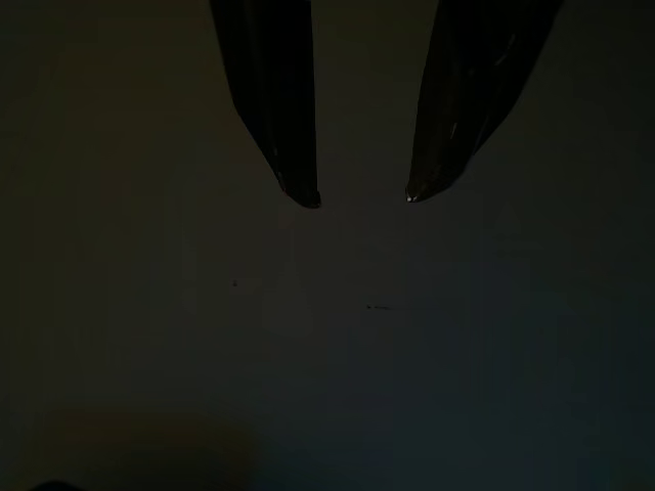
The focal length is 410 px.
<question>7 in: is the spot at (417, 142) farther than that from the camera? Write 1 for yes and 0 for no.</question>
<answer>0</answer>
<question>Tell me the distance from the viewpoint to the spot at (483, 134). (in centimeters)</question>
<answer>around 8 cm</answer>
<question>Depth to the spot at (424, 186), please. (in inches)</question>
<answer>around 4 in</answer>
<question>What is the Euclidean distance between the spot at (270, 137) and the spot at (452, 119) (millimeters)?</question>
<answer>around 35 mm</answer>
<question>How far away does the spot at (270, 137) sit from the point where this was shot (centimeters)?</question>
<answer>around 8 cm</answer>
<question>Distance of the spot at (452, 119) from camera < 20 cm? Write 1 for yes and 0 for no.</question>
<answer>1</answer>
